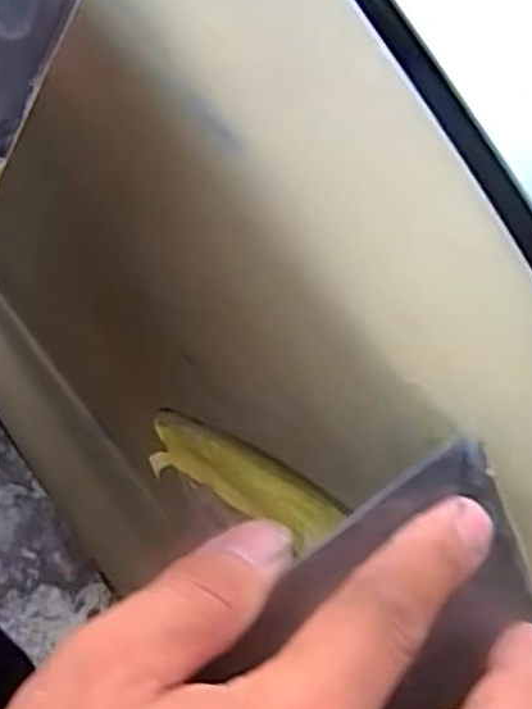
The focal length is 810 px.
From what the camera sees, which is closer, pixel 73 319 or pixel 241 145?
pixel 241 145

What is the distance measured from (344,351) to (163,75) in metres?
0.094

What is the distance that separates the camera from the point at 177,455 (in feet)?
1.096

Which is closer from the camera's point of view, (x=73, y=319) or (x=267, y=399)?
(x=267, y=399)

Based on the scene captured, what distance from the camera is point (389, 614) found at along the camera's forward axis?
178 millimetres

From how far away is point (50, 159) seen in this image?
276 millimetres

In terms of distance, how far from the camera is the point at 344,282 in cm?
22.7

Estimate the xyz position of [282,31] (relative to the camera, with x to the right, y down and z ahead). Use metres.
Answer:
(0.004, -0.089, 0.227)

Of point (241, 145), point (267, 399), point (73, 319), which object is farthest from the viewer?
point (73, 319)

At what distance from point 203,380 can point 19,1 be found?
140 millimetres

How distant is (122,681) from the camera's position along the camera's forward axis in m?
0.160

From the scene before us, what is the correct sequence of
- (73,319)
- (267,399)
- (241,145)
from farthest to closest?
(73,319) → (267,399) → (241,145)

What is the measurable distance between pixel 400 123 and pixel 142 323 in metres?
0.117

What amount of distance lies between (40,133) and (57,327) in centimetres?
15.7

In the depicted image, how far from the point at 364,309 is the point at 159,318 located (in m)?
0.083

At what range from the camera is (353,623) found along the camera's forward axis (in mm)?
174

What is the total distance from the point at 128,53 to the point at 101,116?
23 millimetres

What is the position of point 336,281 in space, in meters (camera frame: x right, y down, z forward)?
(0.019, -0.020, 0.228)

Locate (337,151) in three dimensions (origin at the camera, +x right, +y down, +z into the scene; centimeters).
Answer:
(1.9, -5.5, 22.6)

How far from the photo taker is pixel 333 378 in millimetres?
237

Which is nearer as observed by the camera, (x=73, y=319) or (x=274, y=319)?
(x=274, y=319)

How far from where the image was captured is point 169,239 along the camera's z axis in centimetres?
25.1

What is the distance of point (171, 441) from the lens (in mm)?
337
